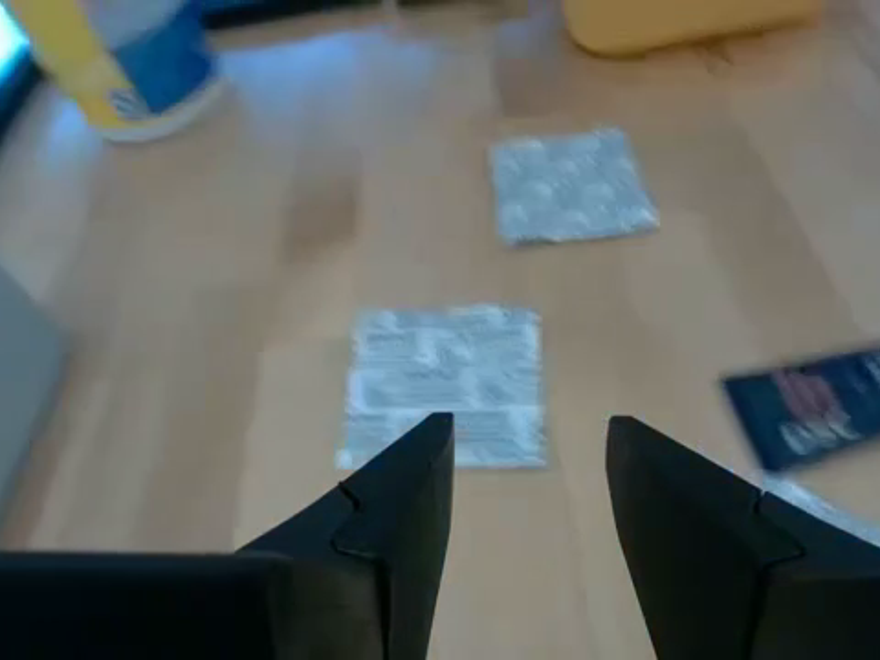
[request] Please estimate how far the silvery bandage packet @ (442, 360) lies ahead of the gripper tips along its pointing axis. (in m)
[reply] approximately 0.166 meters
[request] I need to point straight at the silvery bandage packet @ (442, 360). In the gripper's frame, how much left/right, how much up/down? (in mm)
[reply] left: 26 millimeters, down: 52 millimeters
